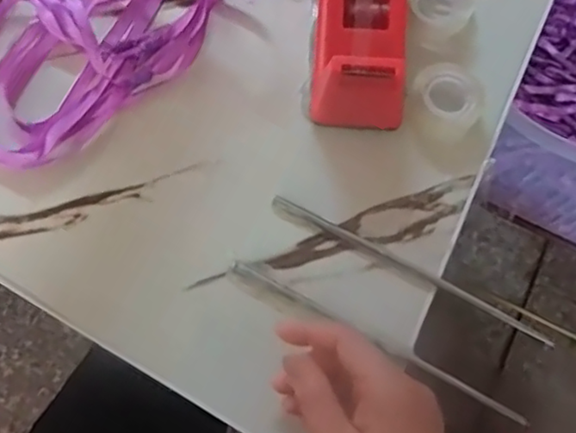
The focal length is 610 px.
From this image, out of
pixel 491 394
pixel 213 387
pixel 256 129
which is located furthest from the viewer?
pixel 491 394

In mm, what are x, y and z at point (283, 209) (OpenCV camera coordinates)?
(-4, -7, 406)

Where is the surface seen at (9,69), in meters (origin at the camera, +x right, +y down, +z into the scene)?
(-0.204, -0.107, 0.422)

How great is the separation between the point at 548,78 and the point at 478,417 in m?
0.60

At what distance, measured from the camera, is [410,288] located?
15.55 inches

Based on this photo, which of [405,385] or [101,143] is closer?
[405,385]

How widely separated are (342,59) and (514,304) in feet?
2.96

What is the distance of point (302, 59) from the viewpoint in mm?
441

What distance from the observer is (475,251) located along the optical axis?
1.18 metres

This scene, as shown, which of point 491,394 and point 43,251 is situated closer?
point 43,251

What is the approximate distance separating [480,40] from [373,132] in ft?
0.37

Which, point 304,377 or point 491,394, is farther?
point 491,394

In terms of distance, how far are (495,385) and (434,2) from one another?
2.760ft

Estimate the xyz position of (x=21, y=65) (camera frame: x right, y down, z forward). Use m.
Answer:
(-0.194, -0.109, 0.421)

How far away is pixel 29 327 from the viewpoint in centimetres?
109.2

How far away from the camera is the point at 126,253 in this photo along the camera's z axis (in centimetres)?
40.1

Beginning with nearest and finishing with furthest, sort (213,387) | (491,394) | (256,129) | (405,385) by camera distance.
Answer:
(405,385), (213,387), (256,129), (491,394)

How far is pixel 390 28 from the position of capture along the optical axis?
391 millimetres

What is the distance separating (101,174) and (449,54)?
25.9 cm

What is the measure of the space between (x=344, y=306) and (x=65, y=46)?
0.27 meters

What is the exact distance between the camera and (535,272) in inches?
46.21

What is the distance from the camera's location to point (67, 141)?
1.339ft

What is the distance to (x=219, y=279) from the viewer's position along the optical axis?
39.1cm
